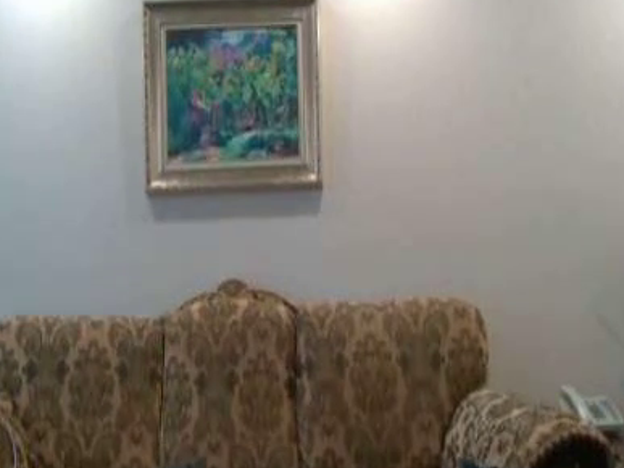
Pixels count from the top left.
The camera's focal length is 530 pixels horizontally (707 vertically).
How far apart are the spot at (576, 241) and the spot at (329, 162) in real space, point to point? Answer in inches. About 45 in.
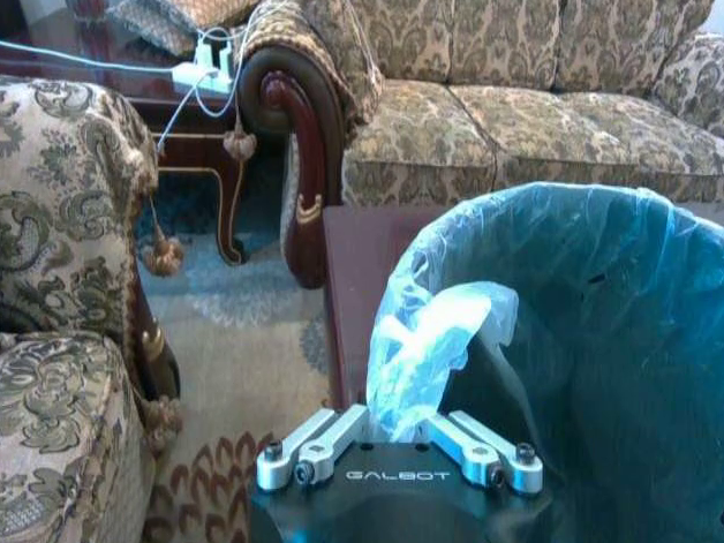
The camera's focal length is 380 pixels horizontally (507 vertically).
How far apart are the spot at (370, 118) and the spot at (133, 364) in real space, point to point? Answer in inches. About 35 in.
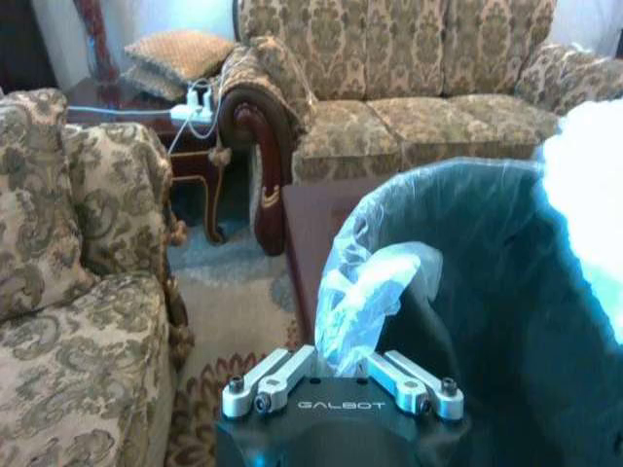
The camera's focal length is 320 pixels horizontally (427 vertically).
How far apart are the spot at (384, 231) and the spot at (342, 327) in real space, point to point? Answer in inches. About 3 in.
